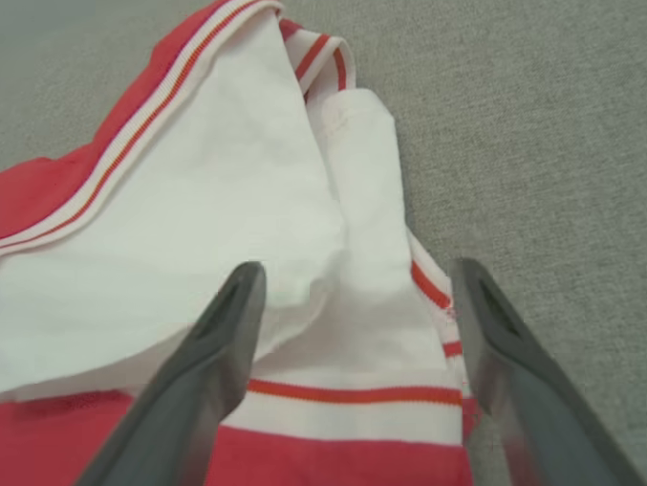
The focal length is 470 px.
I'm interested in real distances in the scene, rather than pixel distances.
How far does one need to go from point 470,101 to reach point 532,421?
13.2cm

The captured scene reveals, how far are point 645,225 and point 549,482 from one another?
9.5cm

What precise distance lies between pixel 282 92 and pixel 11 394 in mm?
128

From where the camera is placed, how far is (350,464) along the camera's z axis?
110 millimetres

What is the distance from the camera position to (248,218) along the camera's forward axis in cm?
15.7

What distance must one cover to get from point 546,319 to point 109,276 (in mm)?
138

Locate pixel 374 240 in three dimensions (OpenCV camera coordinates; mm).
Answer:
(15, -1, 137)

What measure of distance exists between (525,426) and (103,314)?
0.13 metres

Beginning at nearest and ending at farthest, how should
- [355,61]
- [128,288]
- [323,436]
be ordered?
[323,436] → [128,288] → [355,61]

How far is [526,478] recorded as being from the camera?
0.221ft

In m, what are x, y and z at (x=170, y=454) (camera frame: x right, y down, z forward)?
(-0.021, 0.029, 0.066)

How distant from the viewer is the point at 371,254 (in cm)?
13.4

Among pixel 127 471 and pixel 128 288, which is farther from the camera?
pixel 128 288

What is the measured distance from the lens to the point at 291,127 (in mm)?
161

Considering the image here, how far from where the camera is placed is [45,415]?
5.98 inches

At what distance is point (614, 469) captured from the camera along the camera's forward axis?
6.0 centimetres

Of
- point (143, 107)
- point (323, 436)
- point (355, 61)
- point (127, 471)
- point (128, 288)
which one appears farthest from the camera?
point (355, 61)

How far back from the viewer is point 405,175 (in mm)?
162

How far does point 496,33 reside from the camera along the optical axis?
0.19m

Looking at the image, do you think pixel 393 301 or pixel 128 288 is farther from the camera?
pixel 128 288

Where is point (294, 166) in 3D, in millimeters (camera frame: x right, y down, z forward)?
(-9, -26, 159)

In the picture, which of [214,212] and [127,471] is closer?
[127,471]

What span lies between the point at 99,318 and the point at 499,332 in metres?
0.12
